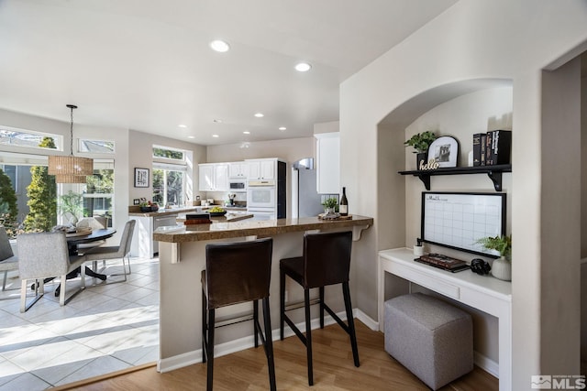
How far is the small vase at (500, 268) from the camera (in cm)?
164.4
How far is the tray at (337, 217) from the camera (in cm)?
237.9
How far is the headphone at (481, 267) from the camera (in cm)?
176.5
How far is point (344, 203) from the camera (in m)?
2.548
